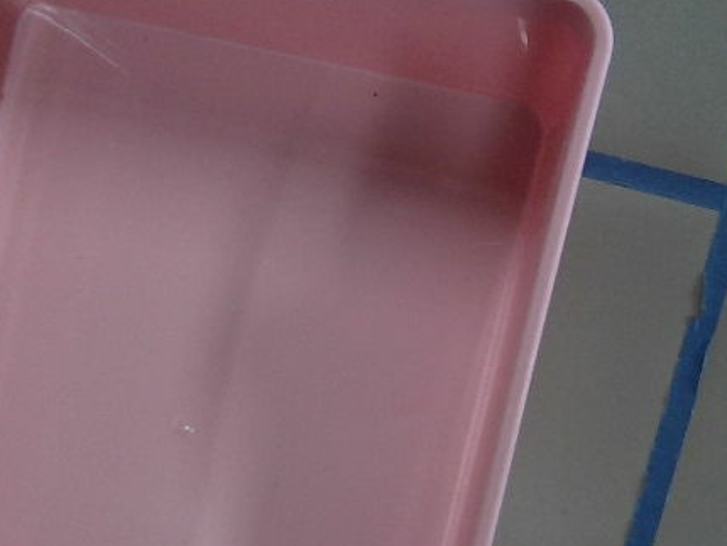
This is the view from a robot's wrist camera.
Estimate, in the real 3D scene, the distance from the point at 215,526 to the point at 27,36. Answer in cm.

Approximately 21.5cm.

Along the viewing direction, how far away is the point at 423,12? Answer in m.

The camera is 0.230m from the point at 423,12.

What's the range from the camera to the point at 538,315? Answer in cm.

The point at 538,315 sits about 19.5cm away.

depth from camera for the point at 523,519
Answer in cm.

I'd say 29.7cm.

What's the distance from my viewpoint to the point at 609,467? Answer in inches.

Maybe 11.5in.

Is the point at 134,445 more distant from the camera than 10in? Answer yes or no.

Yes

